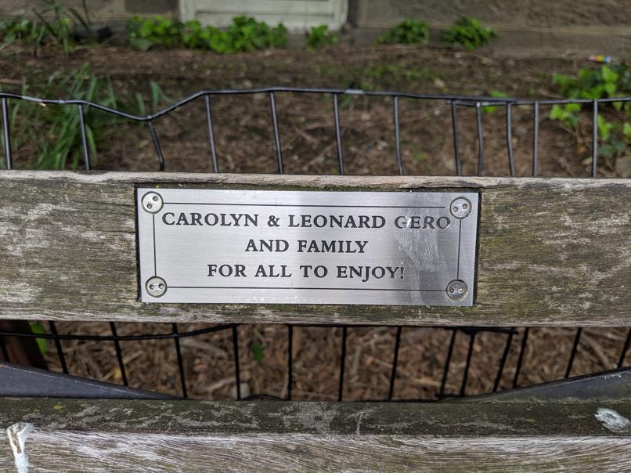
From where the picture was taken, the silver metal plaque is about 37.6 cm away.
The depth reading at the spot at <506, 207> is 38.1 cm.
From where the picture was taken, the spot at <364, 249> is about 37.8 cm away.
